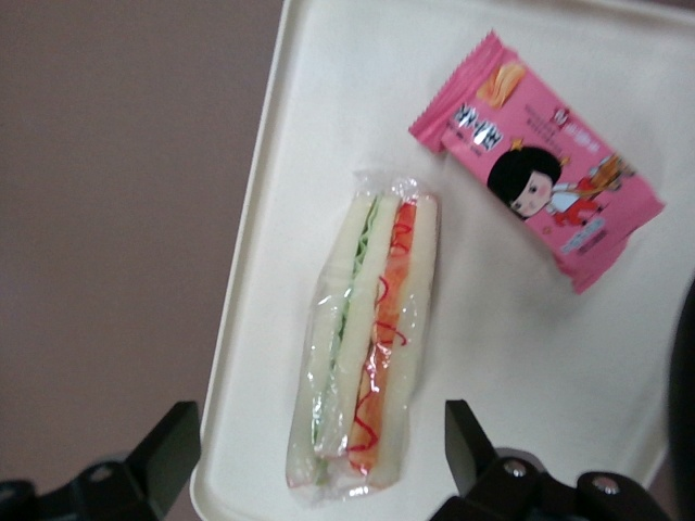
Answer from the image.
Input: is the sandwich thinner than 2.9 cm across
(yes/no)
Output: No
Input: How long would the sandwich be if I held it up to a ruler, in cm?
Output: 18.0
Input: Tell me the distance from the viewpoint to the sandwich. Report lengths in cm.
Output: 21.5
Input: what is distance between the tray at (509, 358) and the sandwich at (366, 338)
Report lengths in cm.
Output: 9.1
